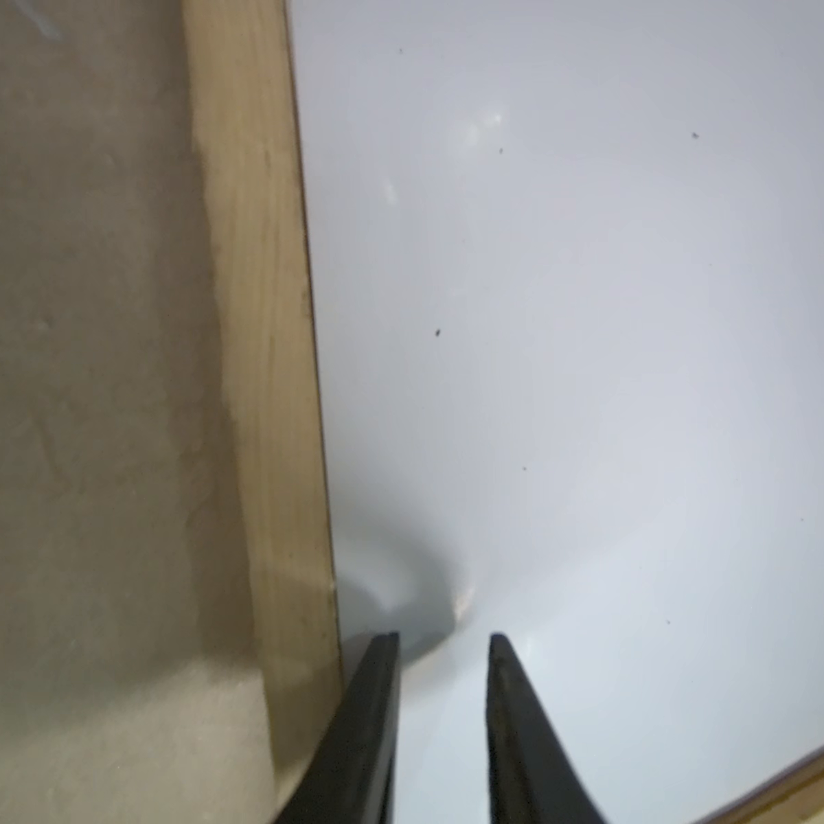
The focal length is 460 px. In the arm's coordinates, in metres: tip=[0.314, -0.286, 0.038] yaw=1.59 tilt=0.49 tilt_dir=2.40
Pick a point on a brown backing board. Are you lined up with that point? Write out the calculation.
Brown backing board: pixel (244, 115)
Where the gripper would land: (415, 622)
Gap right in the picture ≈ -0.032 m
Gap up in the picture ≈ 0.096 m
Picture right, in the arm's axes = (cos(yaw), sin(yaw)) = (cos(1.59), sin(1.59)) = (-0.019, 1.000)
Picture up, in the arm's axes = (-sin(yaw), cos(yaw)) = (-1.000, -0.019)
Move = gap right · picture right + gap up · picture up = -0.032 · (-0.019, 1.000) + 0.096 · (-1.000, -0.019) = (-0.095, -0.034) m
Goal = tip + move = (0.314, -0.286) + (-0.095, -0.034) = (0.219, -0.320) m
Length of the move = √((-0.095)² + (-0.034)²) = 0.101 m
Lined up (within 0.02 m)? 0.101 ≥ 0.02, so no
